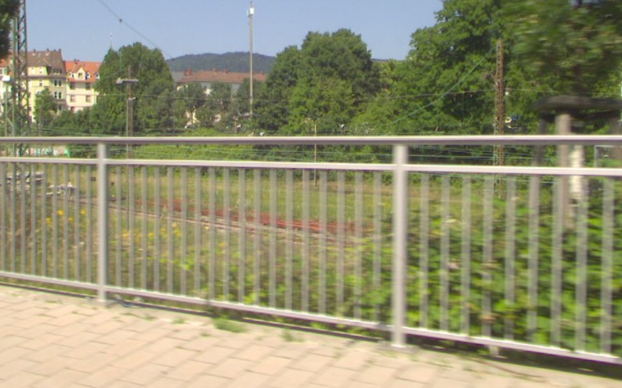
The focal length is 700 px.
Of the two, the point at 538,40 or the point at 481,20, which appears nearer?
the point at 538,40

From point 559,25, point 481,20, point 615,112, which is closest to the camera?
point 559,25

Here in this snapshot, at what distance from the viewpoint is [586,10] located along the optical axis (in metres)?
5.45

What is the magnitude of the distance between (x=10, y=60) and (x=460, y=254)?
6413mm

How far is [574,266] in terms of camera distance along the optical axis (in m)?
5.19

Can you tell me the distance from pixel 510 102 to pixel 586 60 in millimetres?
79034

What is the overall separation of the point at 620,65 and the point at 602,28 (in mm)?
390

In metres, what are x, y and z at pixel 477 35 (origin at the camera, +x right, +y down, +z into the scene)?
(18.32, -17.25, 79.85)

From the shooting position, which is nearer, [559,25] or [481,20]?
[559,25]

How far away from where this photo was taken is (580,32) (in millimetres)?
5267

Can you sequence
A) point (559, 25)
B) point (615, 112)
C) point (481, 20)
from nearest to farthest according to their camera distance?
point (559, 25) → point (615, 112) → point (481, 20)

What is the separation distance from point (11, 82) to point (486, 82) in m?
62.0

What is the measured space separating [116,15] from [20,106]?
19.9 ft

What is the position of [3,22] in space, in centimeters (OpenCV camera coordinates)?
(-378, -203, 812)

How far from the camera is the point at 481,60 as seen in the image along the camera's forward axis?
80089mm

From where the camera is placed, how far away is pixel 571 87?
5584 mm

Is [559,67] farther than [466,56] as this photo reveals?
No

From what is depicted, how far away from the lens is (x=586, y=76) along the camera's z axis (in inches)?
214

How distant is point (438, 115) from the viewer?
8180 centimetres

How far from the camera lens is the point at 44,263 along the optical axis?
7.26m

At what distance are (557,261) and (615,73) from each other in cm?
153

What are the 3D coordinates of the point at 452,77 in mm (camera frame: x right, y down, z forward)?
(15522, -12585, 79441)

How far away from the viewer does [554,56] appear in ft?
17.5
